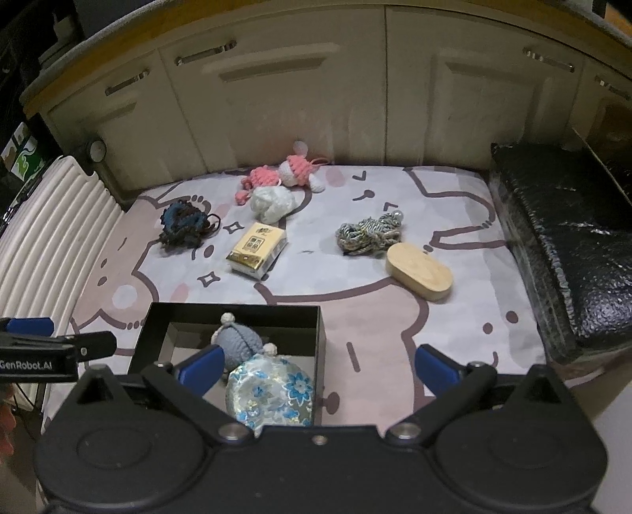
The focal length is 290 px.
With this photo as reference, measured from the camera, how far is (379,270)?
37.3cm

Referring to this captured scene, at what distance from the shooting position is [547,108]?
0.33 meters

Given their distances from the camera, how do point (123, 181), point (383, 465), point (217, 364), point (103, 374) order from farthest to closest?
1. point (123, 181)
2. point (217, 364)
3. point (103, 374)
4. point (383, 465)

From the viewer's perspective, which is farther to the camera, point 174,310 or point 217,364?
point 174,310

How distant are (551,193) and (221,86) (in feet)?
1.74

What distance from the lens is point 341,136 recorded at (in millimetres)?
459

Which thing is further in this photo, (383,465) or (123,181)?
(123,181)

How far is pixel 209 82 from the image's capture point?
37.3 cm

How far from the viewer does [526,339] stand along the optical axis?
295mm

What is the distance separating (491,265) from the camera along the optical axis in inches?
14.20

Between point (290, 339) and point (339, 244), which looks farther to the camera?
point (339, 244)

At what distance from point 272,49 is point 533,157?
44.2 centimetres

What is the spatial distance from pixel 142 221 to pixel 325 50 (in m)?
0.45

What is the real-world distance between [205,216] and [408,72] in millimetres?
377

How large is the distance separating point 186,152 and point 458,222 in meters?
0.51

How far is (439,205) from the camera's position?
0.43 meters

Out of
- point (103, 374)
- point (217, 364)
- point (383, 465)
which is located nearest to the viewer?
point (383, 465)

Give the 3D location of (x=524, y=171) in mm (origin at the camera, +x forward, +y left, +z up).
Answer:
(353, -311, 158)

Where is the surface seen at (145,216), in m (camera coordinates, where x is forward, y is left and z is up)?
(0.501, 0.349, 0.115)

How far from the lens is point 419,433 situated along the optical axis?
0.05 meters

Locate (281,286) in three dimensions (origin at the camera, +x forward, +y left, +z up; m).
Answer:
(0.372, 0.052, -0.015)

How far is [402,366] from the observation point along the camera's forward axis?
0.968 feet

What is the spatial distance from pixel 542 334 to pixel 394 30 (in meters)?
0.45
